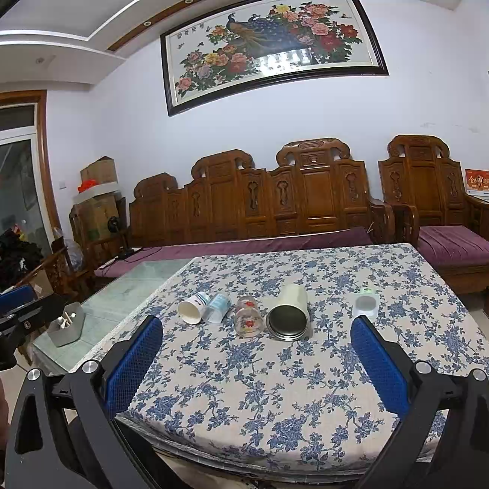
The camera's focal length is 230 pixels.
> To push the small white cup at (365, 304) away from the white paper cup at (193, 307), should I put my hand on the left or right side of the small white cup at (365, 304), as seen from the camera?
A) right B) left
B)
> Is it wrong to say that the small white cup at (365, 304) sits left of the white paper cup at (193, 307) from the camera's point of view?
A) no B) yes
B)
